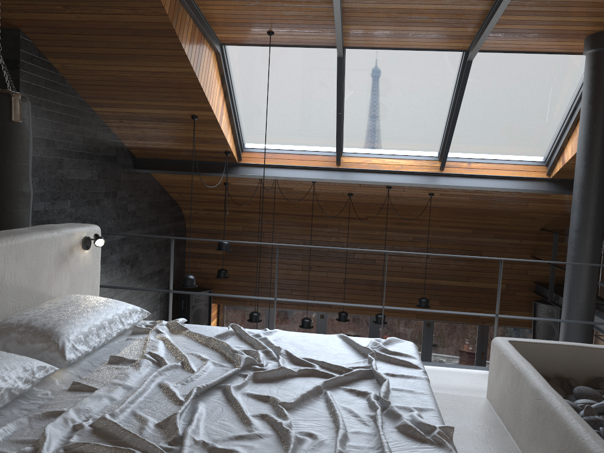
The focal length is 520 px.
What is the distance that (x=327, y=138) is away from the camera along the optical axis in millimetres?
6677

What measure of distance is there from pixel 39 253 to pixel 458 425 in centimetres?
236

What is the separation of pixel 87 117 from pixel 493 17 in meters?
4.17

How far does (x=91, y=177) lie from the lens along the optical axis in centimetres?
583

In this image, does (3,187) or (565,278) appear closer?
(3,187)

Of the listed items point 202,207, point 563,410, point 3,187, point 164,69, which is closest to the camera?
point 563,410

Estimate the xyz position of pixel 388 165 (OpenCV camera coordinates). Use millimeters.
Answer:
(1106, -768, 6698)

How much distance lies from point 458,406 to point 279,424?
1668 mm

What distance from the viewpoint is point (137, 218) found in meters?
7.15

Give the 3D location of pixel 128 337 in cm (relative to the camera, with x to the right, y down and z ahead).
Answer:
(-86, 55, 260)

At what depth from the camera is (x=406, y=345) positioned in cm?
270

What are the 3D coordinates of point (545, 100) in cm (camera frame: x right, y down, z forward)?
(272, -140, 585)

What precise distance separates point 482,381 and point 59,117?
4.53 meters

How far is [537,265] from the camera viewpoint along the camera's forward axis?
28.5 feet

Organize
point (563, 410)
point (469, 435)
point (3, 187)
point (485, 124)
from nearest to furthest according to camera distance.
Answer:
point (563, 410) → point (469, 435) → point (3, 187) → point (485, 124)

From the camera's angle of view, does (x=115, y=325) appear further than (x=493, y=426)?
No

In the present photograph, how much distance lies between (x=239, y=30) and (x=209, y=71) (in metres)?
0.51

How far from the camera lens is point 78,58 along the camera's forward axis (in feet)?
15.9

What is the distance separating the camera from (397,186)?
7.14 metres

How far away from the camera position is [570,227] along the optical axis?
5.00 metres

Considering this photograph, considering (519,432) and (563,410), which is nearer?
(563,410)

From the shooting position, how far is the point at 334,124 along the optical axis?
21.3 ft

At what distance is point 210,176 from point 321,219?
2.17 meters
